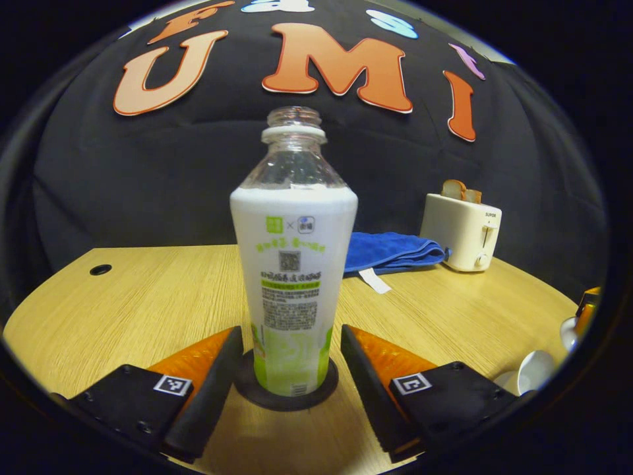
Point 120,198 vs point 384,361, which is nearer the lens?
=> point 384,361
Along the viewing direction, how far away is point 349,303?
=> approx. 26.7 cm
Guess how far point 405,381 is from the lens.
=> approx. 6.8 cm
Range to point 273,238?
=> approx. 7.9 cm
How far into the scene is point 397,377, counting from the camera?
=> approx. 7.7 cm
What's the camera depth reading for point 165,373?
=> approx. 6.3 cm
